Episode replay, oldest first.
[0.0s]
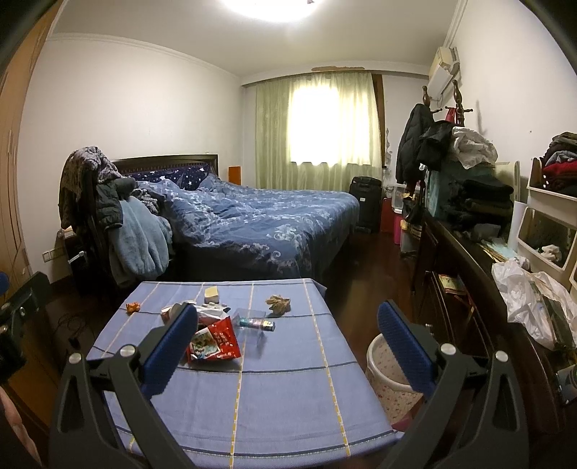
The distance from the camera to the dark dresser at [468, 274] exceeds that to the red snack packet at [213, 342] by 17cm.
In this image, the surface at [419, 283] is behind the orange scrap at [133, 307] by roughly 81cm.
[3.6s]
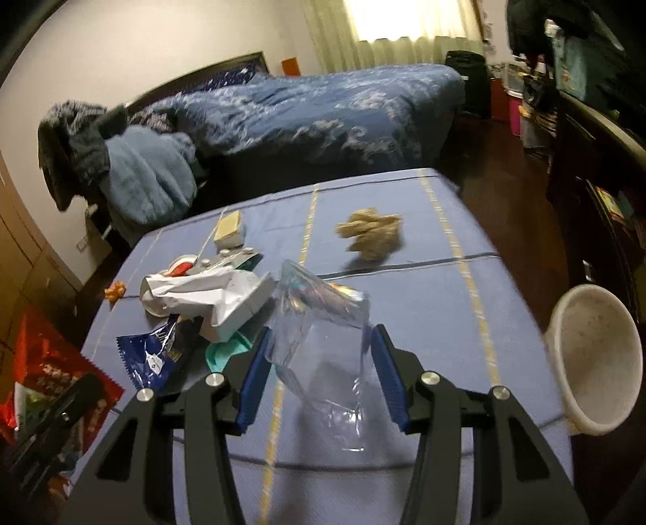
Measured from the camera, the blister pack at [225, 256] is 28cm away.
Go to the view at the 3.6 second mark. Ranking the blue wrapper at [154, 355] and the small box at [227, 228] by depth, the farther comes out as the small box.
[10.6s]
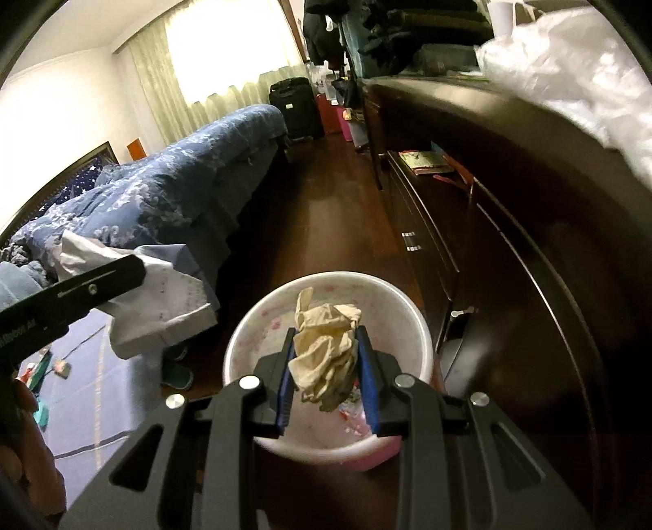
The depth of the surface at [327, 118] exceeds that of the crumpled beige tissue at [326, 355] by 223cm.
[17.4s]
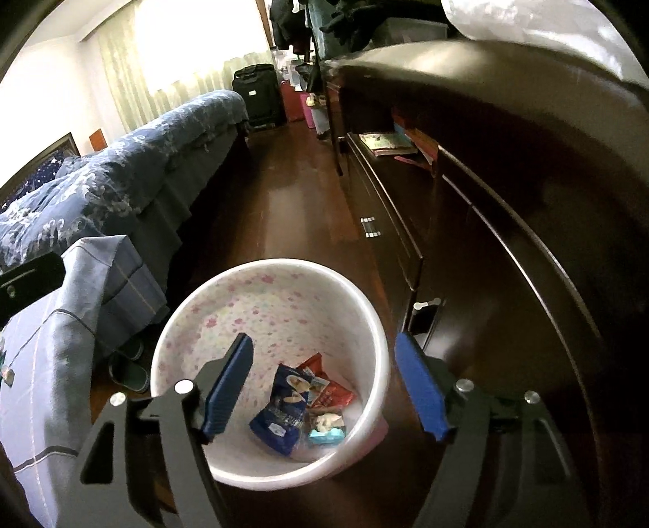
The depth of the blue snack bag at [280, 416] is 31cm.
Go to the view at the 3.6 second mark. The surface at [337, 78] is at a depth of 130cm.
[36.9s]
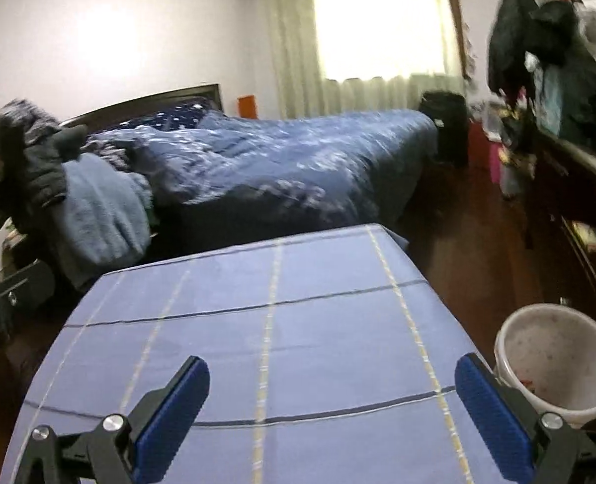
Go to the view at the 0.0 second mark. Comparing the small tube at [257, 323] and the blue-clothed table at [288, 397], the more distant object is the small tube.
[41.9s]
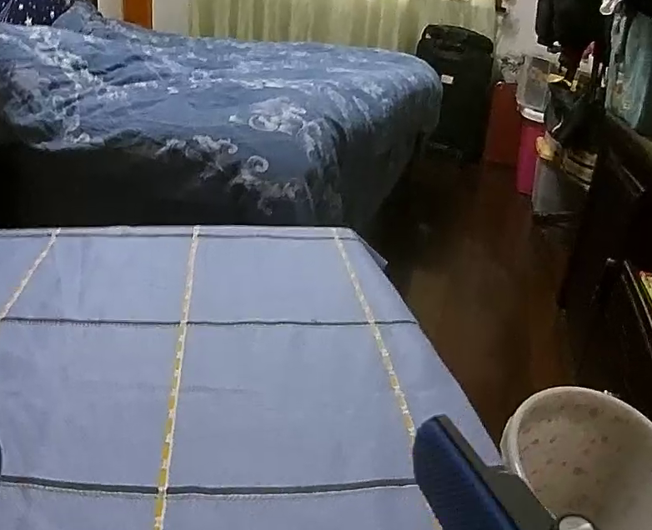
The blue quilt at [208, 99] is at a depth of 86cm.
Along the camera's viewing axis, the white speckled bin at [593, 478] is 53cm out.
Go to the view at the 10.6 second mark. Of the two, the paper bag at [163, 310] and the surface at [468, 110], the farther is the surface at [468, 110].
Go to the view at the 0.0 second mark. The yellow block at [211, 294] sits 56cm from the camera.
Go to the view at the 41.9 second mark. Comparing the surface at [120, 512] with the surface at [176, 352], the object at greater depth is the surface at [176, 352].
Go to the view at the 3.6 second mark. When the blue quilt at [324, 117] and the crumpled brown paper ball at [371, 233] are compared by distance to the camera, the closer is the crumpled brown paper ball.
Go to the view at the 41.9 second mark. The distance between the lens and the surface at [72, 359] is 34cm.
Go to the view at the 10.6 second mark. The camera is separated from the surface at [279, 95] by 209cm.
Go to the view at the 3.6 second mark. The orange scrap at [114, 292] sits 30cm from the camera.
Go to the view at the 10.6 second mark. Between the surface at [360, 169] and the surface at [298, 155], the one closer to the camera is the surface at [360, 169].
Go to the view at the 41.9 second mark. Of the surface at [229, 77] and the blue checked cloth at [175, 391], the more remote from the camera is the surface at [229, 77].
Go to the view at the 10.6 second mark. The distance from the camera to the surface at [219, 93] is 225cm.
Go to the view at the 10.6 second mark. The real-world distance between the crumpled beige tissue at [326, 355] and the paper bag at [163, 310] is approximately 11cm.
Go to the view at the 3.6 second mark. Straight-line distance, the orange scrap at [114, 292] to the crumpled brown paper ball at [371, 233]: 40cm.
